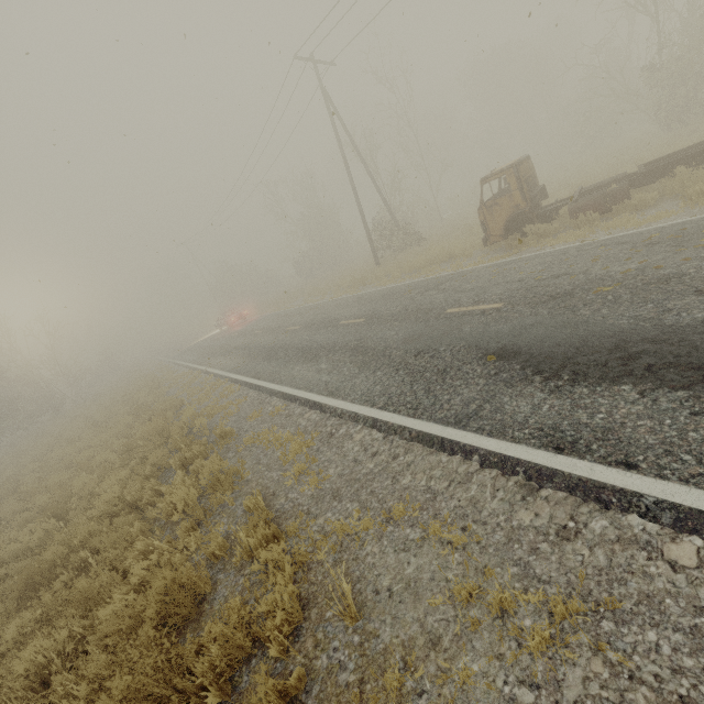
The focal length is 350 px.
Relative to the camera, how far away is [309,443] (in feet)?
20.5

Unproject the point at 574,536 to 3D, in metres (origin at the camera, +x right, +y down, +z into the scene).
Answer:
(1.85, 1.53, 2.92)

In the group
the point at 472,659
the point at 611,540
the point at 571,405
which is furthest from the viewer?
the point at 571,405

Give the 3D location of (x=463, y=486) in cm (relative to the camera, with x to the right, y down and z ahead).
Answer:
(124, 149, 390)

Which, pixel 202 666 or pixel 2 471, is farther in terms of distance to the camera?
pixel 2 471

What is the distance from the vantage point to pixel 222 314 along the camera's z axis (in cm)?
3030

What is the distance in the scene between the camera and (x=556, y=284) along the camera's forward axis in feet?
23.0

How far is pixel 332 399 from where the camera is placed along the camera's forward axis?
7262 millimetres

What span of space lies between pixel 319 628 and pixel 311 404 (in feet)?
15.6

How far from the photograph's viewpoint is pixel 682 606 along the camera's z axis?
2.26m

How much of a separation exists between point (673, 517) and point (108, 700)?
197 inches

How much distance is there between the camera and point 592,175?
55.3 ft

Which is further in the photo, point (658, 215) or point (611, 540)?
point (658, 215)

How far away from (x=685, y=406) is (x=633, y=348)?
1.19m

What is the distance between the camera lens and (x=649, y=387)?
12.0ft

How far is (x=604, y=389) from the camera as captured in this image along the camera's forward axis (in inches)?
155

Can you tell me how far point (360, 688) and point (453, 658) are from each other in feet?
2.47

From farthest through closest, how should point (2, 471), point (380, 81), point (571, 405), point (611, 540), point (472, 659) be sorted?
1. point (380, 81)
2. point (2, 471)
3. point (571, 405)
4. point (611, 540)
5. point (472, 659)

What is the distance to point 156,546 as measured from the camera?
5117 mm
